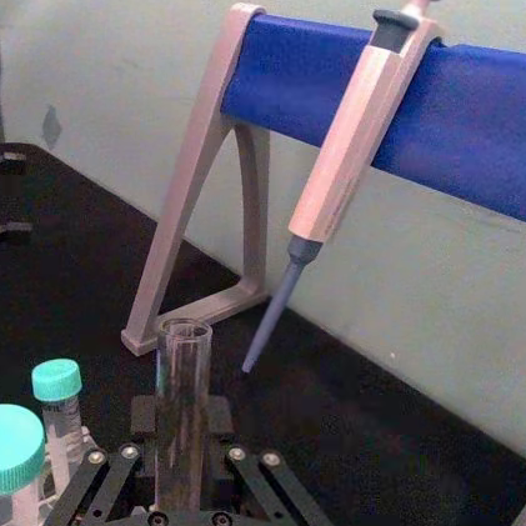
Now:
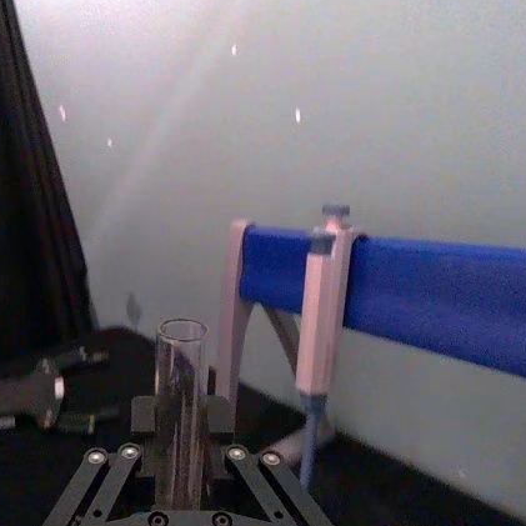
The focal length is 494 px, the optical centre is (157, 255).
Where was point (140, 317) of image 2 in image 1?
[58, 137]
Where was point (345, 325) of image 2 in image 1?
[373, 164]
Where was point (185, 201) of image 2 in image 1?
out of view
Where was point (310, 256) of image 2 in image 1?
[369, 49]
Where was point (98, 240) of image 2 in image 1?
[20, 31]
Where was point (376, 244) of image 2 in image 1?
[463, 52]
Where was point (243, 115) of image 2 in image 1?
out of view
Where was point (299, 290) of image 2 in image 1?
[314, 108]
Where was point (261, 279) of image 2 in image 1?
[261, 89]
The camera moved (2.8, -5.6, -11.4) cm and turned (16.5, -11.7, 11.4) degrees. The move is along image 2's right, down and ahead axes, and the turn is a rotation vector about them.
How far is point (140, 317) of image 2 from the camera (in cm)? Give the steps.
Match in image 1: (58, 137)
Lens distortion: small
With the camera's turn undone = (58, 137) rotated by (-16.5, 11.7, -11.4) degrees = (155, 293)
Shift in y = 293 − 317 = -24 px
Pixels from centre = 293 − 255 = 38 px
Depth = (focal length × move down − pixels from centre × move ahead) ÷ shift = (494 × (-5.6) − 38 × (-11.4)) ÷ (-24) = (-2766.4 − (-433.2)) ÷ (-24) = -2333.2 ÷ (-24) = 97.2 cm
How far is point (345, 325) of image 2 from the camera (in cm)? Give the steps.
Match in image 1: (373, 164)
Lens distortion: small
With the camera's turn undone = (373, 164) rotated by (-16.5, 11.7, -11.4) degrees = (488, 249)
Shift in x = 488 − 345 = 143 px
Pixels from centre = 488 − 157 = 331 px
Depth = (focal length × move right − pixels from centre × move ahead) ÷ shift = (494 × 2.8 − 331 × (-11.4)) ÷ 143 = (1383.2 − (-3773.4)) ÷ 143 = 5156.6 ÷ 143 = 36.1 cm
